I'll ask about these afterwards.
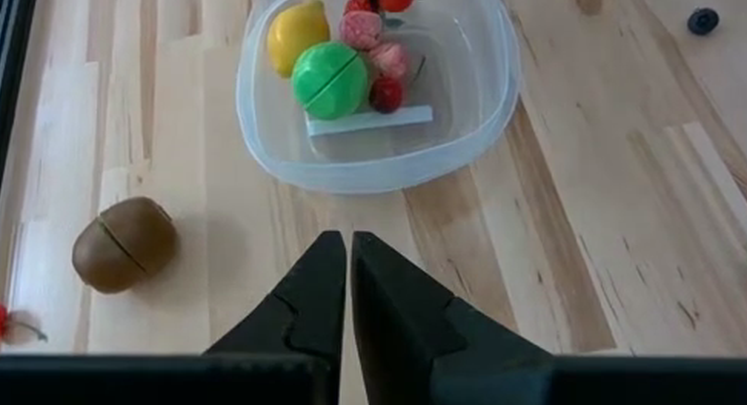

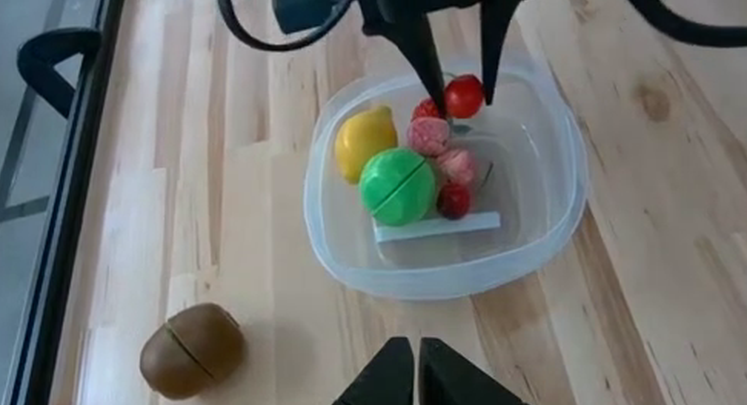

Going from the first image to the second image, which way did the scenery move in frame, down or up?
down
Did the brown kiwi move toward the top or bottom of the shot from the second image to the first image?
top
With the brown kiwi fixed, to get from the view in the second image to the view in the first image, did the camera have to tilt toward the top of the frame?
no
